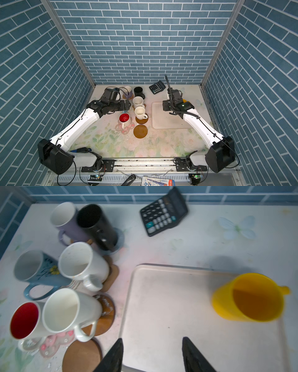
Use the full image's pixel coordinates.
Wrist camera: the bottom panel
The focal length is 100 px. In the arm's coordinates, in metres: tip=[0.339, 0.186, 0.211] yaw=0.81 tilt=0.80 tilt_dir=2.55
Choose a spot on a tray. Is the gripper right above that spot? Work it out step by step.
Tray: pixel (169, 298)
Spot straight below the gripper: (162, 327)
Error right in the picture ≈ 0.022 m
Error up in the picture ≈ 0.072 m
Picture right, in the arm's axes = (cos(yaw), sin(yaw)) = (cos(0.81), sin(0.81)) = (0.689, 0.724)
Picture up, in the arm's axes = (-sin(yaw), cos(yaw)) = (-0.724, 0.689)
Move = error right × picture right + error up × picture up = 0.022 × (0.689, 0.724) + 0.072 × (-0.724, 0.689) = (-0.037, 0.066) m
Goal = tip + move = (0.339, 0.186) + (-0.037, 0.066) = (0.302, 0.252) m
Length of the move = √((-0.037)² + 0.066²) = 0.076 m
Lined up (within 0.02 m)? 0.076 ≥ 0.02, so no
